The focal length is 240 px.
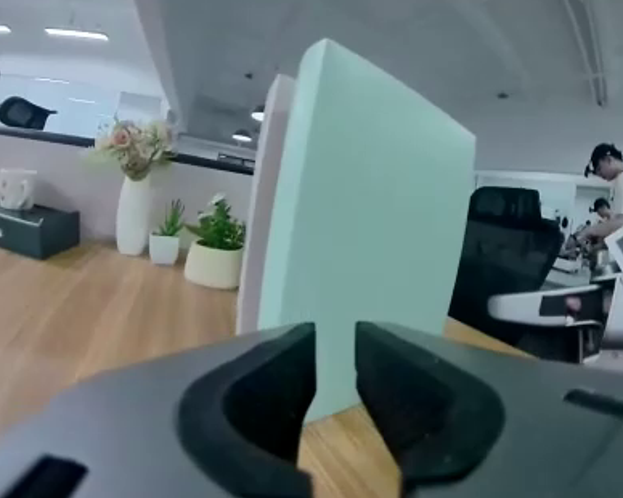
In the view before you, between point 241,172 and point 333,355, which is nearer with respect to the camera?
point 333,355

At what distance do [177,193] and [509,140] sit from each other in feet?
17.329

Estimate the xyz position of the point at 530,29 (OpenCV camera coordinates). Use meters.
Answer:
(2.713, -2.613, 1.512)

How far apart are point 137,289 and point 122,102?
5.108 meters

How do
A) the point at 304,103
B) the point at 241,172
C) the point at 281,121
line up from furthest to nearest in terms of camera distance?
the point at 241,172, the point at 281,121, the point at 304,103

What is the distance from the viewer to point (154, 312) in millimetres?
336

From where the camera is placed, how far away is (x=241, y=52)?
316.5cm

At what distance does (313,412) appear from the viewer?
209mm

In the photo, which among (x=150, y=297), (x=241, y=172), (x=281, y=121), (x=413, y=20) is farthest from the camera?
(x=413, y=20)

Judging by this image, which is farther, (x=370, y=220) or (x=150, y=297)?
(x=150, y=297)

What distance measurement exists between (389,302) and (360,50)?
4.138 metres

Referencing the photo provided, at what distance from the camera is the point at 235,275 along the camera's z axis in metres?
0.475

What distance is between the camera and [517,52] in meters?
1.957

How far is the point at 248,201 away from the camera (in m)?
0.679

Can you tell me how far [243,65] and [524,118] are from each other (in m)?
5.244

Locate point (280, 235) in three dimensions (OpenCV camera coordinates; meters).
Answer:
(-0.021, -0.009, 0.165)

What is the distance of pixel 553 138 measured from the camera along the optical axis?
2.707 m

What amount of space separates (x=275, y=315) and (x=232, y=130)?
21.562 ft

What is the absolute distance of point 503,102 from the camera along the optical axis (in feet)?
9.786

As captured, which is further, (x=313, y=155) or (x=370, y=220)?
(x=370, y=220)

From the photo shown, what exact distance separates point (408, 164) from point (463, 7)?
3.456 m

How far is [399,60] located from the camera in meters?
2.948

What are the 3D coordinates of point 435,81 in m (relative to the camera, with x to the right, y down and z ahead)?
(2.144, -2.859, 3.220)
